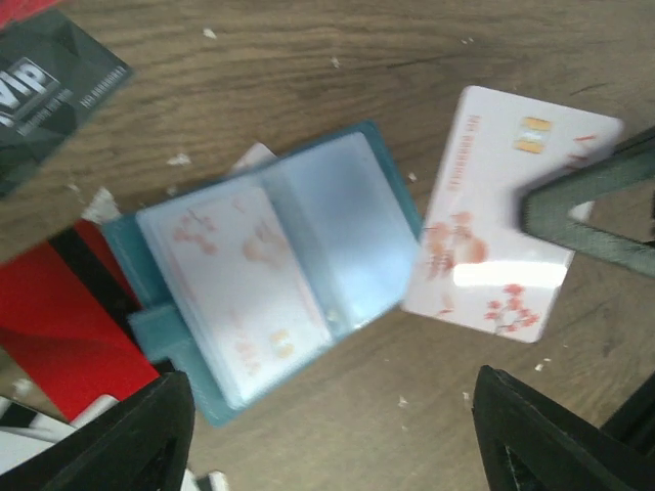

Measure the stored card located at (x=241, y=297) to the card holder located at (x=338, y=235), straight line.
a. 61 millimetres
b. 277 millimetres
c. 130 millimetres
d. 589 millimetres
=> a.
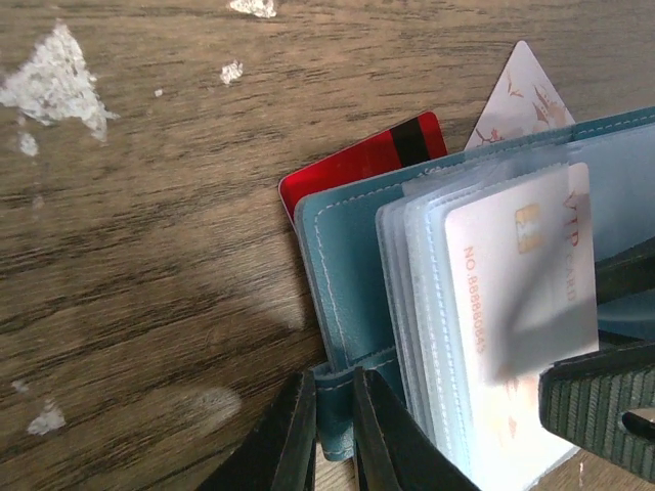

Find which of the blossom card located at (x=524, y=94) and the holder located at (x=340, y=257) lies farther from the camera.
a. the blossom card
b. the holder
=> a.
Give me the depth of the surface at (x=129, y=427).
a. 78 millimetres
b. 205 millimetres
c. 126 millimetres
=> a.
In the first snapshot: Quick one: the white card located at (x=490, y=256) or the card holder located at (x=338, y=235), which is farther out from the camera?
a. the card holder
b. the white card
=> a.
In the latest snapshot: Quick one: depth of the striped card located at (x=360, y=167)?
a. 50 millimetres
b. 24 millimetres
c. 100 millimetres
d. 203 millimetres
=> c.
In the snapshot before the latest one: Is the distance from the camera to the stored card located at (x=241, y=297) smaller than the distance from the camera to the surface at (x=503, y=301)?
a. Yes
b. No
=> b.
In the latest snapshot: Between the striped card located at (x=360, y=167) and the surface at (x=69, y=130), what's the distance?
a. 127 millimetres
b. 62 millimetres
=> b.
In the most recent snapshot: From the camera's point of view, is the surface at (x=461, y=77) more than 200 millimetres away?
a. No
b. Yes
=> a.
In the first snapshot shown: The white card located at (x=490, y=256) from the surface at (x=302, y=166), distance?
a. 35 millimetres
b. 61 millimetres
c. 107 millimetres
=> c.
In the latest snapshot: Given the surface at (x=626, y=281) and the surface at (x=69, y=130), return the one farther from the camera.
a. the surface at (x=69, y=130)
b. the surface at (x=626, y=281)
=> b.
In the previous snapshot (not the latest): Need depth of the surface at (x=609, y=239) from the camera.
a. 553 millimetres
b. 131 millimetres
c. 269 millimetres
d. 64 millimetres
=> b.
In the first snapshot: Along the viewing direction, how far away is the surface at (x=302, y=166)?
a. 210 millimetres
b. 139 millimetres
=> a.
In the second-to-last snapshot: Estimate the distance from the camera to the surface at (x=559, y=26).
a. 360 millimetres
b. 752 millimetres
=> a.
